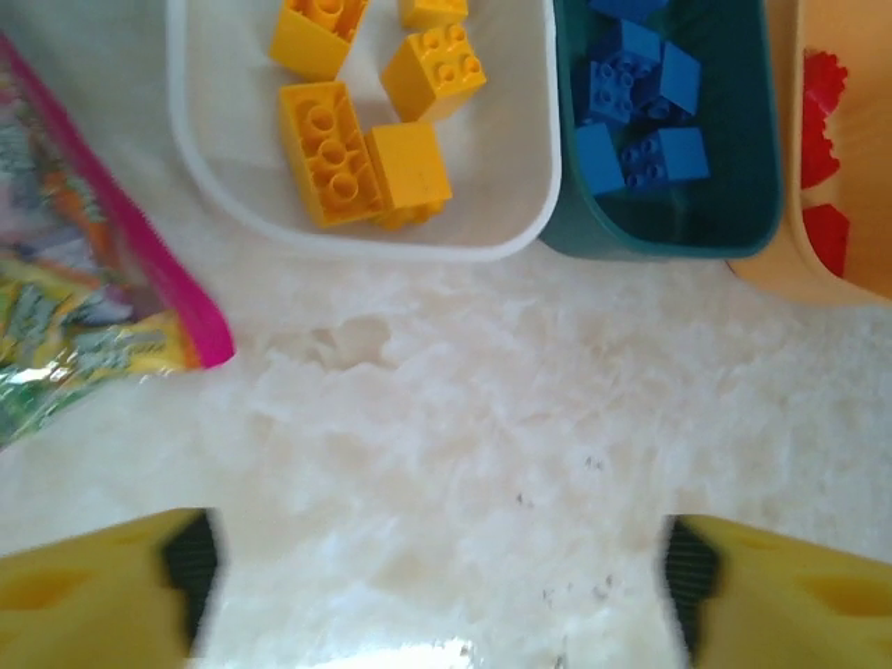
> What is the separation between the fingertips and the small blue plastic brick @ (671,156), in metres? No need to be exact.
approx 0.31 metres
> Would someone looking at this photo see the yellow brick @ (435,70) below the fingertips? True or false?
False.
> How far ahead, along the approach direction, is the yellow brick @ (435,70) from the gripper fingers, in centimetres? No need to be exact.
Estimated 22 centimetres.
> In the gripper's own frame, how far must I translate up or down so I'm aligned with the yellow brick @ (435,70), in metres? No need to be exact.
The gripper's vertical error to the yellow brick @ (435,70), expressed in its own frame, is 0.07 metres up.
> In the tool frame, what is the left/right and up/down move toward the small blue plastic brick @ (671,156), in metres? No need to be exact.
You'd move 0.14 metres to the right and 0.03 metres up.
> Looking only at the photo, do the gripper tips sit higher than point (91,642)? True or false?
True.
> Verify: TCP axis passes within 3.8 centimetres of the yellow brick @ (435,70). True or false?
False
